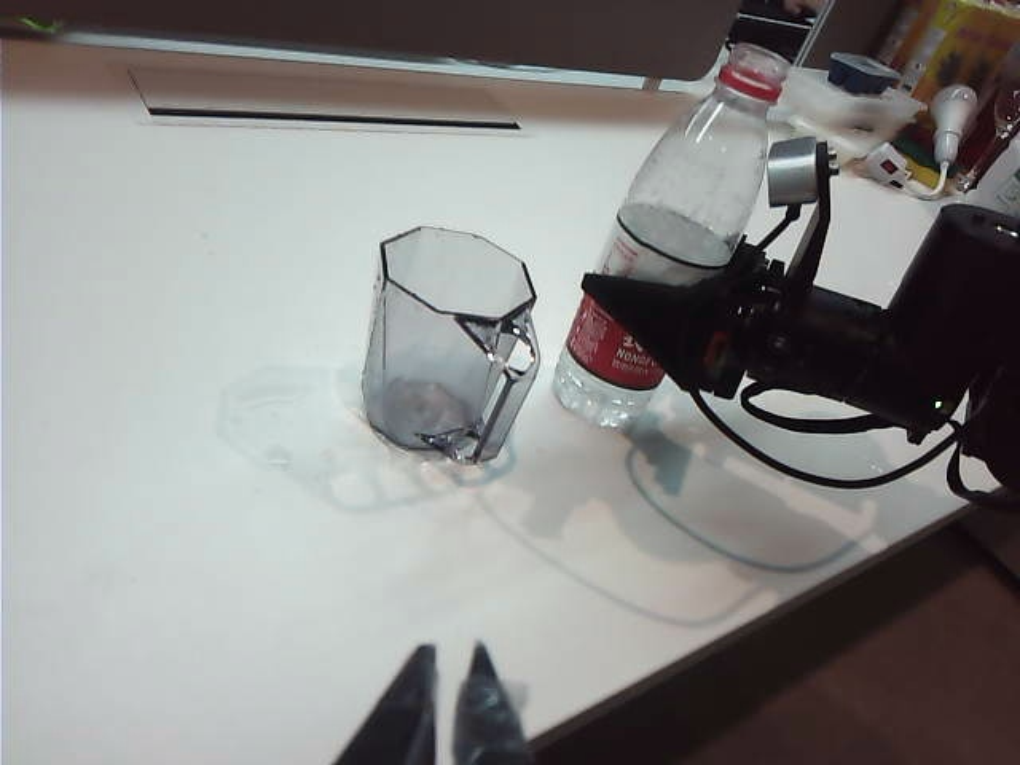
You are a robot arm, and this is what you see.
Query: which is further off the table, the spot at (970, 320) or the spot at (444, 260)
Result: the spot at (970, 320)
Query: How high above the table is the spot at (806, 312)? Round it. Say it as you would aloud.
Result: fourteen centimetres
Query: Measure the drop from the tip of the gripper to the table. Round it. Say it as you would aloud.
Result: twenty-one centimetres
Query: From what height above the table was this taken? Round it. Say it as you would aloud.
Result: thirty centimetres
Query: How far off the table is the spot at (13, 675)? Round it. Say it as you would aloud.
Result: zero centimetres
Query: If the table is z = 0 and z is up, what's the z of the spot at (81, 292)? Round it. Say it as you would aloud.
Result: zero centimetres
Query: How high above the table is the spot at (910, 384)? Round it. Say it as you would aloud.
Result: thirteen centimetres
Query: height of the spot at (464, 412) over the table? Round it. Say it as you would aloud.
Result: four centimetres
